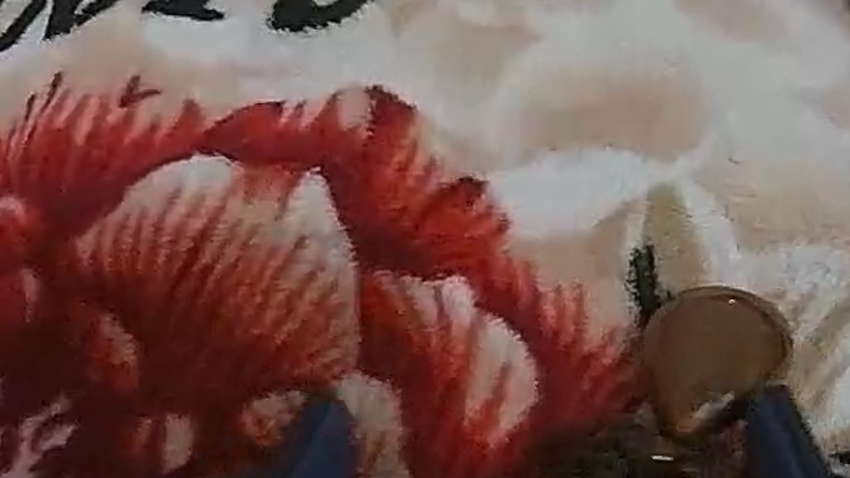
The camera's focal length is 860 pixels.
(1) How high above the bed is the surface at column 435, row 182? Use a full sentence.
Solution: Measured up from the bed, the surface at column 435, row 182 is at 0.0 inches.
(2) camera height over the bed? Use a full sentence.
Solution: The lens's height over the bed is 4.4 inches.
